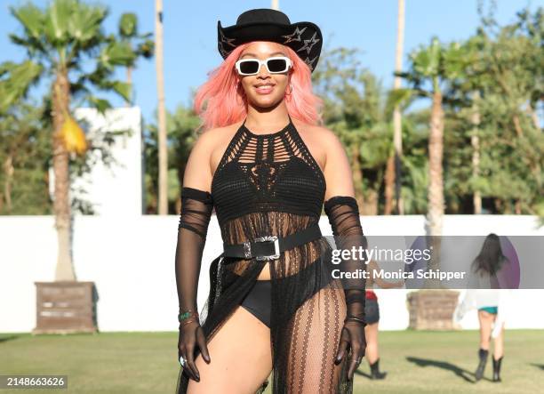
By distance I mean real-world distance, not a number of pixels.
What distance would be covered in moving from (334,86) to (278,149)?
3486 cm

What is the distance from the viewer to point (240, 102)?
4234 millimetres

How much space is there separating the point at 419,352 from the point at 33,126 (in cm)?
2719

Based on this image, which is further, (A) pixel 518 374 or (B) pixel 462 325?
(B) pixel 462 325

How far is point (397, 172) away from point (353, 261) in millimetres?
29942

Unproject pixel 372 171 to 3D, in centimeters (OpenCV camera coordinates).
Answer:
(422, -108, 3922)

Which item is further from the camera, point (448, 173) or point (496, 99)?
point (448, 173)

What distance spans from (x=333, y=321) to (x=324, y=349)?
0.39 ft

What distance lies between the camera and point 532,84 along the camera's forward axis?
30.1 metres

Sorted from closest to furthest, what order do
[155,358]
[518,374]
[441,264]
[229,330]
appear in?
[229,330]
[518,374]
[155,358]
[441,264]

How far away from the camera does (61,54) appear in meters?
22.9

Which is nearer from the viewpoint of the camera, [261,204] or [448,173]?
[261,204]

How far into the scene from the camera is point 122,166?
3098 cm

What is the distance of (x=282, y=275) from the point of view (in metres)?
3.82

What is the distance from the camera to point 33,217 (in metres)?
22.0

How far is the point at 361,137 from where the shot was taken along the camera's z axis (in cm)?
3672

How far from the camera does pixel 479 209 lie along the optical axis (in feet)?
130

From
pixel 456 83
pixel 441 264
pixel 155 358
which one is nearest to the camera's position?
pixel 155 358

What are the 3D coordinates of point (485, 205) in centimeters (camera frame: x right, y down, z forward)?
(1106, 46, 4850)

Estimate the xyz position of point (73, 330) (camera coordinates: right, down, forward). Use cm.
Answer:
(-450, 302, 2122)

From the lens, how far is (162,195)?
3091 cm

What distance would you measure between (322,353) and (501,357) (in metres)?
9.64

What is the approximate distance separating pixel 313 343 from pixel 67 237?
1838cm
